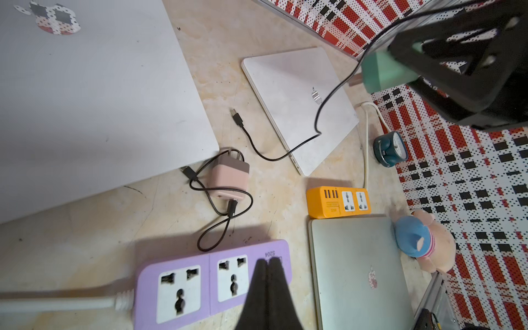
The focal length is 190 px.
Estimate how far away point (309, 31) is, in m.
0.51
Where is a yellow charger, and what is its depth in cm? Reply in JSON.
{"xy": [332, 202], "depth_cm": 31.4}
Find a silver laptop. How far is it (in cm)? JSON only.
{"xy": [360, 288], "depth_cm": 32.4}
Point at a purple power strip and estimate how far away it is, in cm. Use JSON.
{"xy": [272, 249], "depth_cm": 21.9}
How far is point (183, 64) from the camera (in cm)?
22.9
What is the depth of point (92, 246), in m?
0.15
